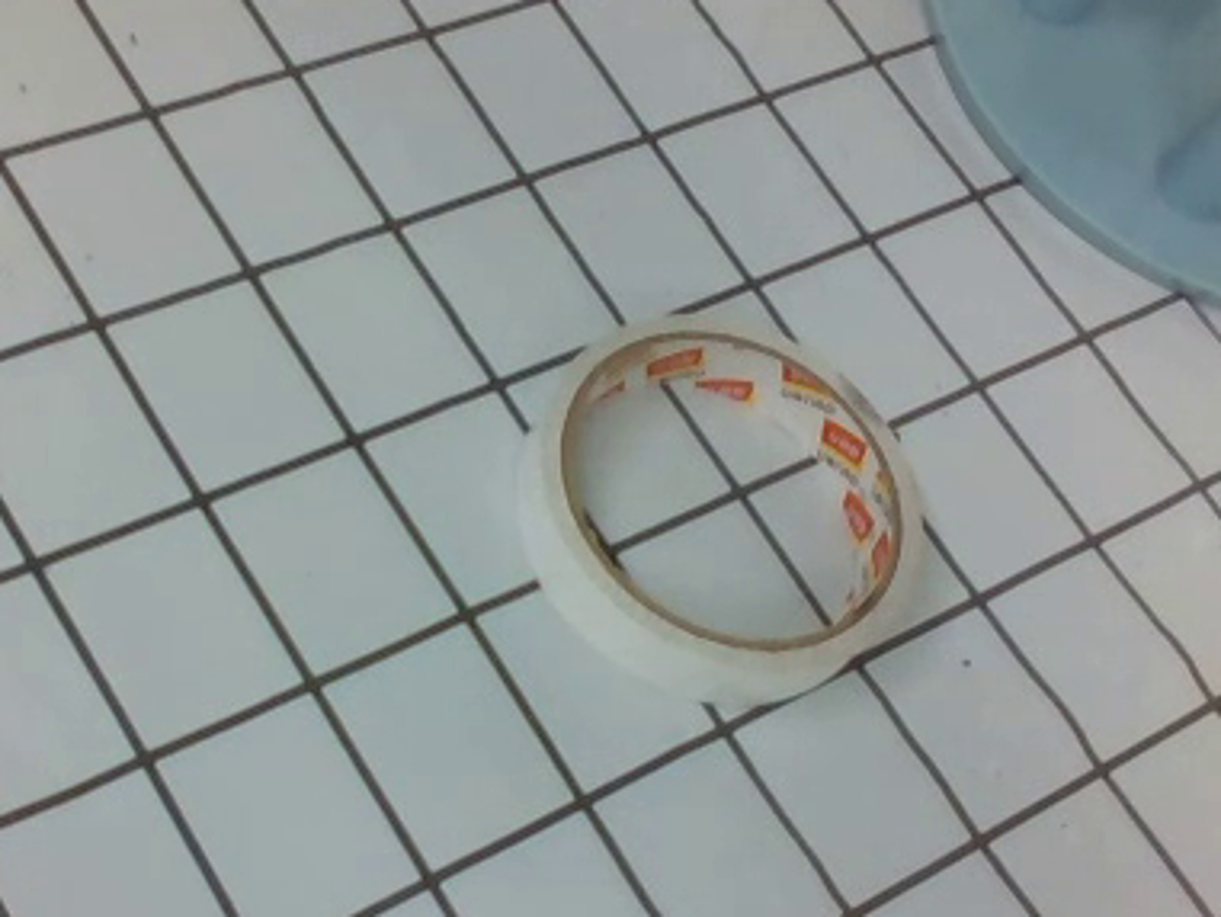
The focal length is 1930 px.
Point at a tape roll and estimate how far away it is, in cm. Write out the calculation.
Position in the image: (761, 373)
Edges: (599, 343), (831, 673)
Size in the image = sqrt((831 - 599)^2 + (673 - 343)^2) = 403 px
Physical size ≈ 8.8 cm
Distance from the camera = focal length * physical size / size in the image = 1930 * 8.8 / 403 = 42.1 cm
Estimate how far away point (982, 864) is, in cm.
41.2
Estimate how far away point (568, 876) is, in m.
0.39
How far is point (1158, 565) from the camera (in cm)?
46.0
